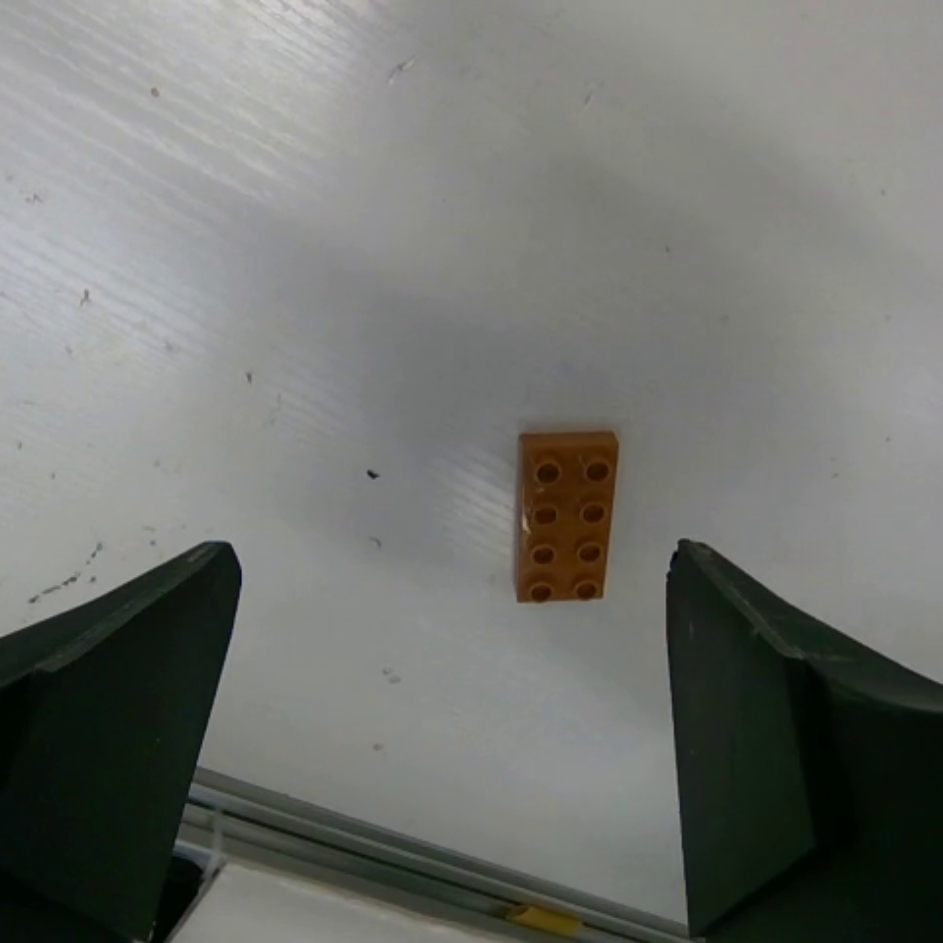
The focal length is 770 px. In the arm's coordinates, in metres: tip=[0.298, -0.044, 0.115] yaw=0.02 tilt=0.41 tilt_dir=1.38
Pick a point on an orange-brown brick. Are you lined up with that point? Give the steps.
Orange-brown brick: pixel (564, 466)
Spot straight below the gripper: (407, 378)
Gap right in the image ≈ 0.049 m
Gap up in the image ≈ -0.028 m
Image right, in the arm's axes = (cos(yaw), sin(yaw)) = (cos(0.02), sin(0.02)) = (1.000, 0.020)
Image up, in the arm's axes = (-sin(yaw), cos(yaw)) = (-0.020, 1.000)
Move = gap right × image right + gap up × image up = 0.049 × (1.000, 0.020) + (-0.028) × (-0.020, 1.000) = (0.050, -0.027) m
New position = tip + move = (0.298, -0.044) + (0.050, -0.027) = (0.348, -0.071) m
Length of the move = √(0.050² + (-0.027)²) = 0.057 m
Lined up (within 0.02 m)? 0.057 ≥ 0.02, so no
